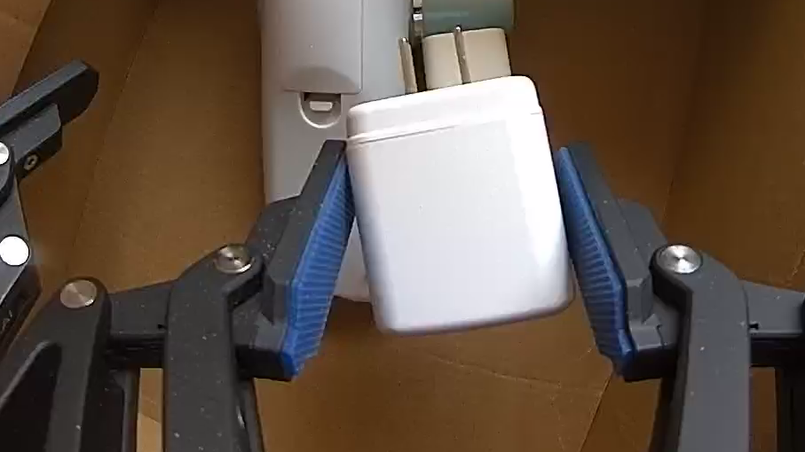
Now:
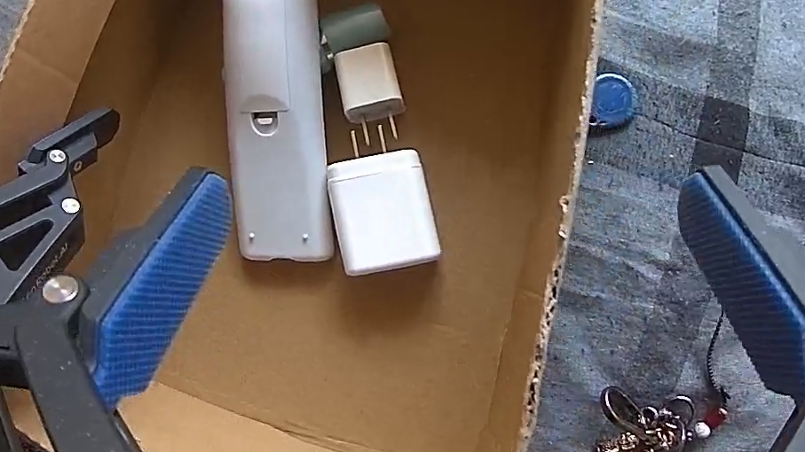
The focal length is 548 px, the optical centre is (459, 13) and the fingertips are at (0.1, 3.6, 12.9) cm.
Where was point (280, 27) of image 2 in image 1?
out of view
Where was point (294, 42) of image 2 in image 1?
out of view
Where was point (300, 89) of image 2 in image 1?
[377, 60]
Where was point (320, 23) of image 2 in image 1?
out of view
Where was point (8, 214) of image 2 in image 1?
out of view
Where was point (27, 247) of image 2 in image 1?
out of view
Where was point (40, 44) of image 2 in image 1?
out of view
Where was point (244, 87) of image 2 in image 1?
[293, 51]
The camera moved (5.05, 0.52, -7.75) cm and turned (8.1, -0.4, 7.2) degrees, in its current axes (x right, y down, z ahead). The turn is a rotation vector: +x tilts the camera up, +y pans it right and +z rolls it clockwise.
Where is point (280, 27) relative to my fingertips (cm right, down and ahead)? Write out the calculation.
Same point in image 1: out of view, so can't triangulate
Depth ≈ 23.2 cm
Right of the camera ≈ -7.9 cm
Down from the camera ≈ 0.6 cm
Offset = (right, down, depth) - fingertips = (-7.9, 0.6, 23.2) - (0.1, 3.6, 12.9) = (-8.0, -3.0, 10.3) cm
Between the fingers? no
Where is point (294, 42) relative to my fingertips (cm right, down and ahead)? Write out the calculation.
Same point in image 1: out of view, so can't triangulate
Depth ≈ 23.4 cm
Right of the camera ≈ -7.3 cm
Down from the camera ≈ 1.3 cm
Offset = (right, down, depth) - fingertips = (-7.3, 1.3, 23.4) - (0.1, 3.6, 12.9) = (-7.4, -2.3, 10.5) cm
Between the fingers? no
